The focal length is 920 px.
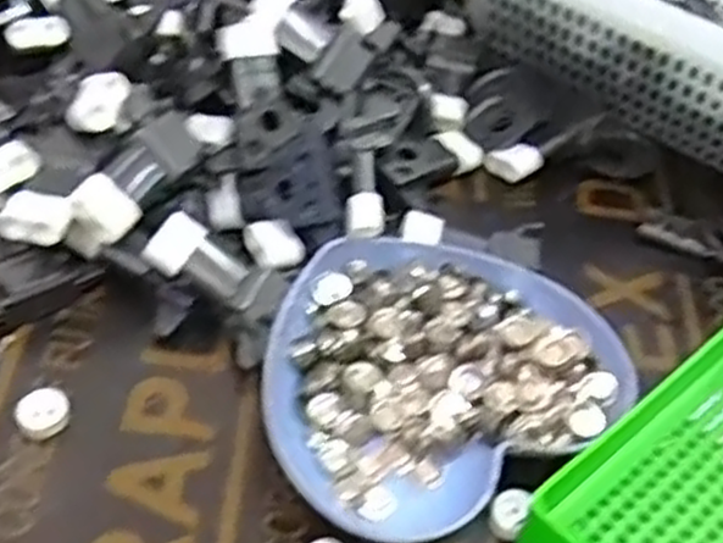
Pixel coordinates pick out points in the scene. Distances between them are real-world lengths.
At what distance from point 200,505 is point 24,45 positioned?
235 millimetres

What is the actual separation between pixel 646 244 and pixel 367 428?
186 mm

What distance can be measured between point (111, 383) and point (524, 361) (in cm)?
17.0

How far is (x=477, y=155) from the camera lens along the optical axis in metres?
0.479

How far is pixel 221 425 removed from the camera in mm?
362

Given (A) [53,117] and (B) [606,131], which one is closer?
(A) [53,117]

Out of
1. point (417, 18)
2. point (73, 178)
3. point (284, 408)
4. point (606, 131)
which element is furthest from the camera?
point (417, 18)

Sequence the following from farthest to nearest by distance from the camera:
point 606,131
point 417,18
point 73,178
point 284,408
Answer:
1. point 417,18
2. point 606,131
3. point 73,178
4. point 284,408

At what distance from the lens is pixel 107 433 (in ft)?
1.167

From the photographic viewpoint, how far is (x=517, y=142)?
0.480m

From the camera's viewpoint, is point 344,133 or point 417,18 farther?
point 417,18

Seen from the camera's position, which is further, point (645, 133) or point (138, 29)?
point (645, 133)

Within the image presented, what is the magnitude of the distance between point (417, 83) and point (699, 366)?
0.192m

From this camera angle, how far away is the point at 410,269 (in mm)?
404

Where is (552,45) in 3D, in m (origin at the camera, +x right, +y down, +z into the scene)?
(0.100, -0.118, 0.488)

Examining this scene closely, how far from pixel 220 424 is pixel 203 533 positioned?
0.150 ft

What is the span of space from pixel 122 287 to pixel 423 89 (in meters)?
0.179

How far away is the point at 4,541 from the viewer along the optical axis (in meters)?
0.323

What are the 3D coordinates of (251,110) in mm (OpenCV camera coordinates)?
(-50, -73, 420)

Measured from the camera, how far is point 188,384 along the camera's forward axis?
37.5 cm

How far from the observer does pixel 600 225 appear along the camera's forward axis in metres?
0.467

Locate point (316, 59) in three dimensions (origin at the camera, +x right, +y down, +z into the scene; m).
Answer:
(-0.021, -0.099, 0.434)

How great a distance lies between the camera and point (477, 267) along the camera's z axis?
40.2 centimetres
